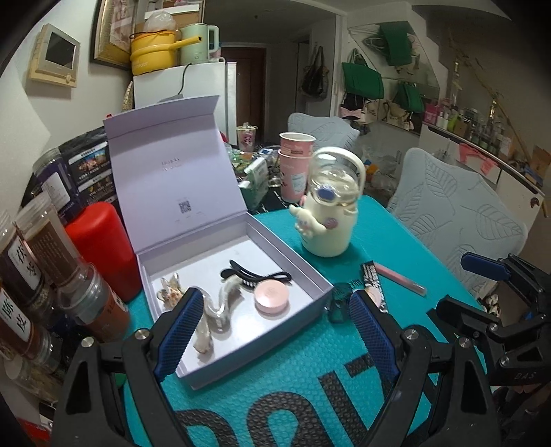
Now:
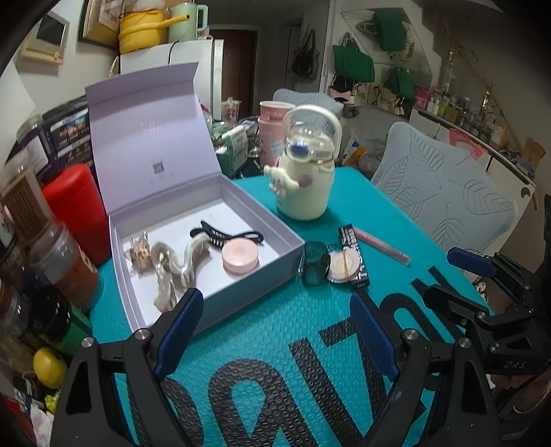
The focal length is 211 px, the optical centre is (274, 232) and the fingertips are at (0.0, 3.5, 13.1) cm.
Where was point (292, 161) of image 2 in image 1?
[319, 204]
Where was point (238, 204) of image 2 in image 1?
[264, 243]
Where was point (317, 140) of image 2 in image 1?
[342, 182]
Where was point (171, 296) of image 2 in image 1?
[209, 339]
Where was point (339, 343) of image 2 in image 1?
[362, 373]
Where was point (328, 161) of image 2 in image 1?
[352, 203]
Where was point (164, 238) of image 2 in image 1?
[194, 276]
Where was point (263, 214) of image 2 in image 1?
[290, 254]
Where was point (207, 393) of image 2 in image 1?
[246, 423]
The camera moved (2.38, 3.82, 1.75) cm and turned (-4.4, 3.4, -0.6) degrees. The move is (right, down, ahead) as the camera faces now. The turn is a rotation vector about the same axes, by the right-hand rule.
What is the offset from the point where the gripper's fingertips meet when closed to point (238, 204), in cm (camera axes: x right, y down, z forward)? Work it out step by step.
Match in image 1: (264, 243)
Lens distortion: small
Without the rotation = (264, 243) rotated by (4.4, -3.4, 0.6) degrees = (251, 227)
Shift in y = 227 − 204 = 23 px
Pixels from centre = 227 − 232 = -5 px
Depth = (focal length × move down − pixels from centre × move ahead) ÷ shift = (211 × 3.82 − (-5) × 1.75) ÷ 23 = (806.02 − (-8.75)) ÷ 23 = 814.77 ÷ 23 = 35.4 cm
Right of the camera = (x − centre x) × depth ÷ focal length = (238 − 274) × 35.4 ÷ 211 = -6.0 cm
Down from the camera = (y − centre y) × depth ÷ focal length = (204 − 232) × 35.4 ÷ 211 = -4.7 cm
From the fingertips = (right, down, depth) − fingertips = (-6.0, -4.7, 35.4) − (0.0, 3.5, 13.1) = (-6.0, -8.2, 22.3) cm
Would the fingertips close on that exact spot? no
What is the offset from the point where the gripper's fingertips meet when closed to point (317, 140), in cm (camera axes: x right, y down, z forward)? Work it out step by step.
Match in image 1: (342, 182)
Lens distortion: too large to triangulate
Depth by eye ≈ 29.0 cm
Right of the camera ≈ 6.5 cm
Down from the camera ≈ -13.8 cm
From the fingertips = (right, down, depth) − fingertips = (6.5, -13.8, 29.0) − (0.0, 3.5, 13.1) = (6.5, -17.3, 15.9) cm
Would the fingertips close on that exact spot? no
